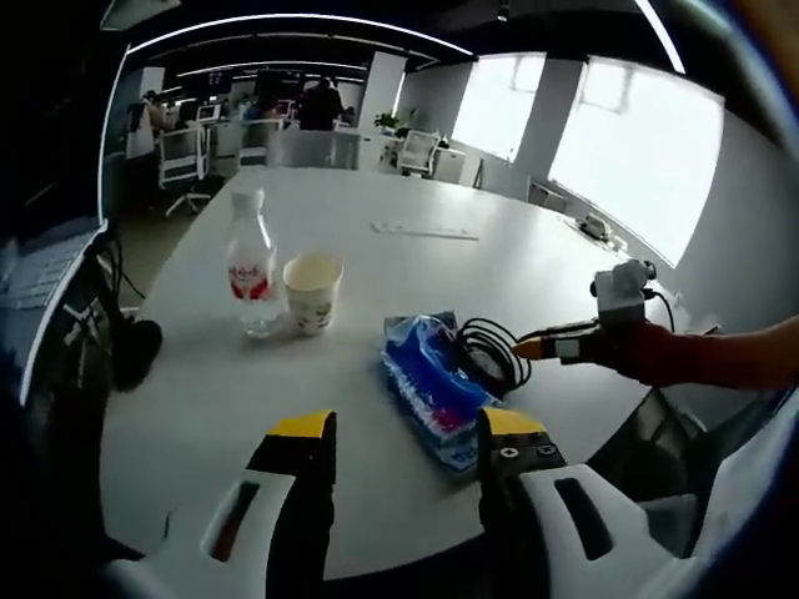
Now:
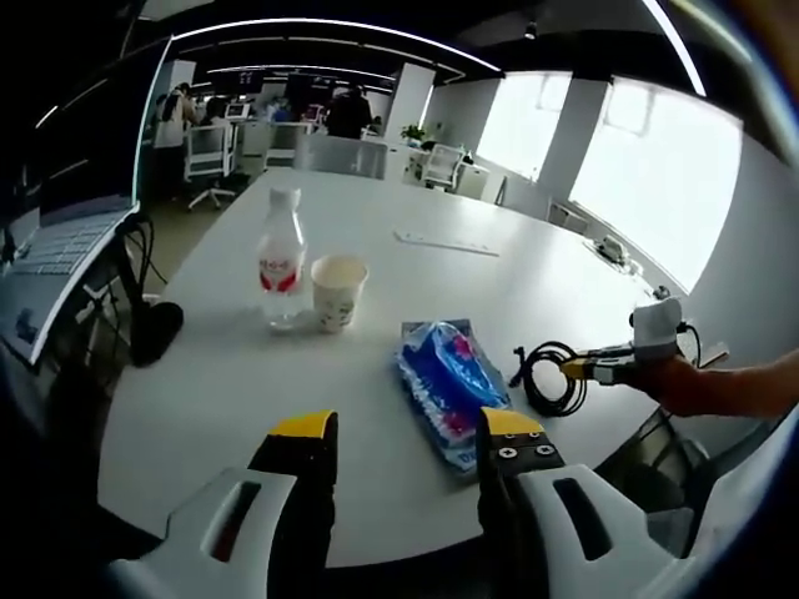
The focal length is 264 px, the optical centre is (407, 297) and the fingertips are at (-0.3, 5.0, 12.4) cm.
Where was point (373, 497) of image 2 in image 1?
[369, 503]
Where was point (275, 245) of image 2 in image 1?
[243, 251]
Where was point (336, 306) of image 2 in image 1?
[312, 309]
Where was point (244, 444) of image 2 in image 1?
[234, 458]
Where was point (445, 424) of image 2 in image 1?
[435, 421]
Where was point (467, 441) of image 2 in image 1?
[460, 438]
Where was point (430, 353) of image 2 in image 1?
[414, 349]
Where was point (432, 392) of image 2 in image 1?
[419, 388]
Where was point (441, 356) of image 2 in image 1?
[425, 351]
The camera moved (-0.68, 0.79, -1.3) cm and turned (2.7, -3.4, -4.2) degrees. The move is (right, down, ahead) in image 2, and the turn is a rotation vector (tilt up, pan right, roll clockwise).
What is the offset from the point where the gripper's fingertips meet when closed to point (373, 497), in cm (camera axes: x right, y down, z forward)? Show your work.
Match in image 1: (369, 503)
Lens distortion: too large to triangulate
Depth by eye ≈ 18.3 cm
Right of the camera ≈ -3.0 cm
Down from the camera ≈ 17.8 cm
From the fingertips = (right, down, depth) - fingertips = (-3.0, 17.8, 18.3) - (-0.3, 5.0, 12.4) = (-2.7, 12.8, 5.9) cm
Would the fingertips close on that exact spot? no
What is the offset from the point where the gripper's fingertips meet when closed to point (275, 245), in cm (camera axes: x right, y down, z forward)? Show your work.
Match in image 1: (243, 251)
Lens distortion: too large to triangulate
Depth by eye ≈ 24.0 cm
Right of the camera ≈ -13.4 cm
Down from the camera ≈ -5.2 cm
From the fingertips = (right, down, depth) - fingertips = (-13.4, -5.2, 24.0) - (-0.3, 5.0, 12.4) = (-13.1, -10.2, 11.6) cm
Would the fingertips close on that exact spot? no
